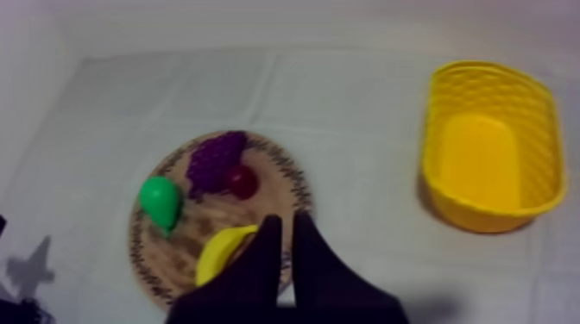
- Find the distance between pixel (230, 88) and the camera.
- 0.612 m
- Need depth of pixel (261, 171) from the camera.
- 0.495 m
- Which is farther out, pixel (69, 208) or pixel (122, 291)?
- pixel (69, 208)
- In the actual world, pixel (27, 127) is how far from pixel (266, 66)?
- 0.705 m
- depth of pixel (242, 23)
- 0.619 m
